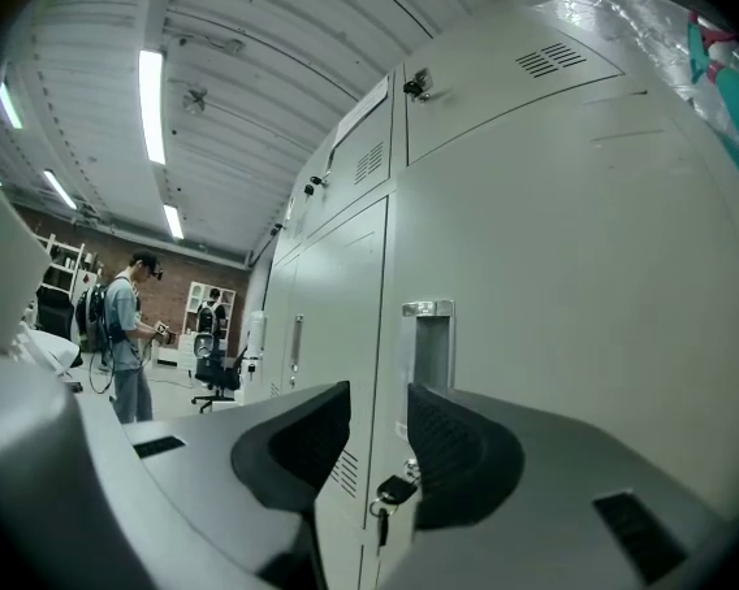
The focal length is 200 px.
The handle at pixel (428,339) lies at roughly 0.16 m from the camera.
The distance between the lens and the spot at pixel (324,228) is 0.38 m.
The spot at pixel (233,291) appears at a camera distance of 4.43 m.
The spot at pixel (355,190) is at a depth of 0.31 m.
Between the spot at pixel (207,185) and the spot at pixel (290,128), the nearer to the camera turns out to be the spot at pixel (290,128).
In this image, the depth of the spot at pixel (474,183) is roughly 0.15 m.
